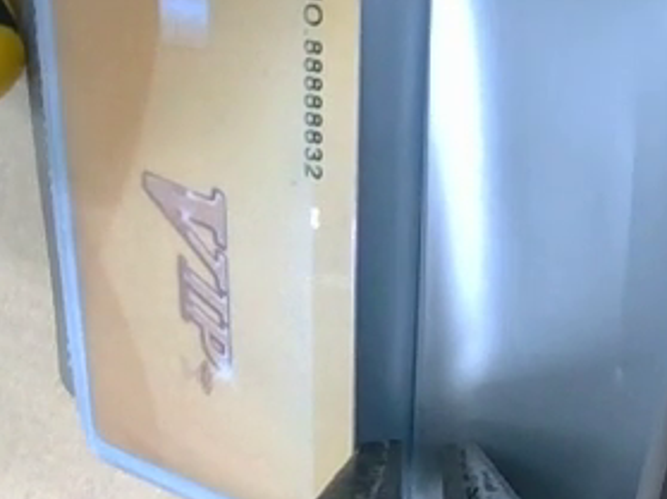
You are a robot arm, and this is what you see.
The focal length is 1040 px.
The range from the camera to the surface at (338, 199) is 13.2 cm.
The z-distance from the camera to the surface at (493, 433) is 13.3 cm.
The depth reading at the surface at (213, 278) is 15.1 cm.
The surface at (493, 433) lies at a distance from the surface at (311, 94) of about 4.9 cm.
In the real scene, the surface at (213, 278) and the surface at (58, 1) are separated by 4.5 cm, point to point.
